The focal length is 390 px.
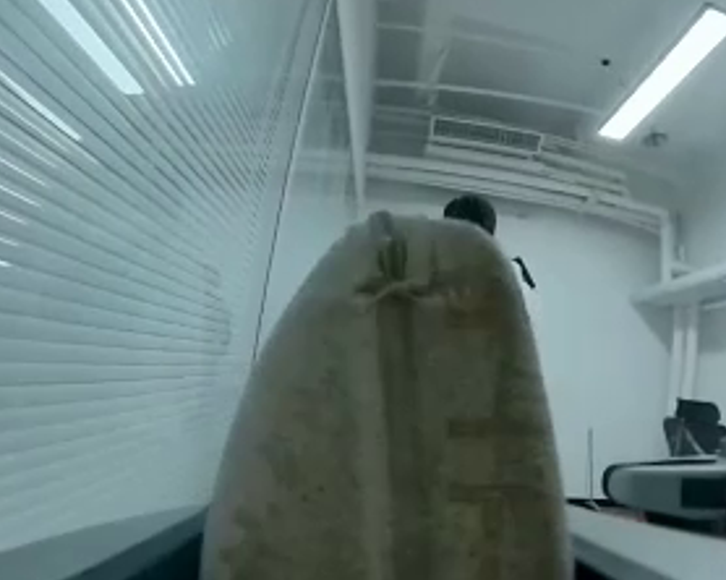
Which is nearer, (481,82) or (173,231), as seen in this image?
(173,231)

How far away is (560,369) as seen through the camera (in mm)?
3371

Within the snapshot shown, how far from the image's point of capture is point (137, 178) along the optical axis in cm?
44.2

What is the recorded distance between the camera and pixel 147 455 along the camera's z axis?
0.524 meters

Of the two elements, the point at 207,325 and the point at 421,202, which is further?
the point at 421,202

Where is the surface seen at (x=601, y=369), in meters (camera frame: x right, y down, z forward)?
(2.246, 0.739, 3.363)

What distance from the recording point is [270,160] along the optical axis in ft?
3.020

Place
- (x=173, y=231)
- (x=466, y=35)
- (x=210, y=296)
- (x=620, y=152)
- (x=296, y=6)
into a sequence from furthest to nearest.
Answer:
(x=620, y=152) → (x=466, y=35) → (x=296, y=6) → (x=210, y=296) → (x=173, y=231)

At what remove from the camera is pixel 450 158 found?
10.789ft

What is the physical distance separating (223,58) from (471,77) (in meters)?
2.775

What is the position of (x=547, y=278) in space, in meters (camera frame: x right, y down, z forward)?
(1.701, -0.112, 3.472)

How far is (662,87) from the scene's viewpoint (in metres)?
1.938

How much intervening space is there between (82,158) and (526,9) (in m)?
2.782

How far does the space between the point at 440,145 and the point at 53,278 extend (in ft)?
11.010

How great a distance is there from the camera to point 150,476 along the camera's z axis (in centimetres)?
53.0

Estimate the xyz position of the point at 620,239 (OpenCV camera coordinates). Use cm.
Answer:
(253.8, -50.9, 351.5)

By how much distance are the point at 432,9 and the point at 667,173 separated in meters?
2.707

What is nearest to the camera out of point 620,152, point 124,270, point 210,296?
point 124,270

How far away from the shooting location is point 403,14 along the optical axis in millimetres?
2389

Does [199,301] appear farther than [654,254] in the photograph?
No

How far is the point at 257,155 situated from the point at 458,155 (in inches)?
110.39

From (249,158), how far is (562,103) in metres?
3.017

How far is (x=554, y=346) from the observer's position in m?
3.397
